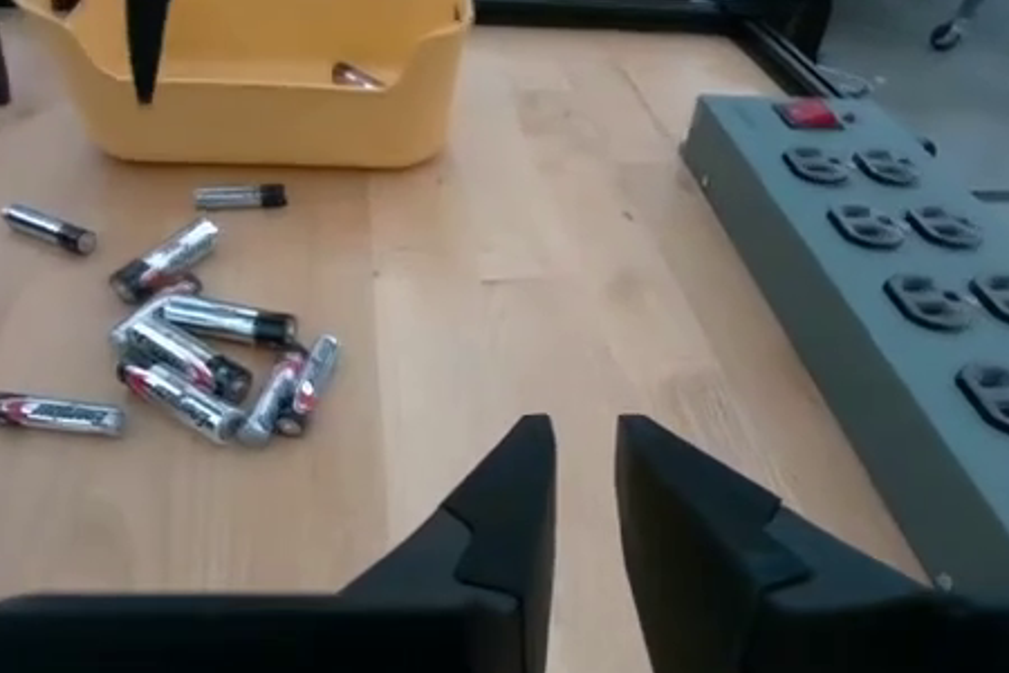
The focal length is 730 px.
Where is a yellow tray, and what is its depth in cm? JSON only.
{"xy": [294, 3], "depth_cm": 42.7}
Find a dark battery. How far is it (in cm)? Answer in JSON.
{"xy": [319, 364], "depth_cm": 26.5}
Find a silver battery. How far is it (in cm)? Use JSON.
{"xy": [209, 416], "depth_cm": 24.0}
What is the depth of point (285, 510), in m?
0.23
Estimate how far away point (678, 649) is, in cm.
7.8
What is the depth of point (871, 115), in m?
0.40
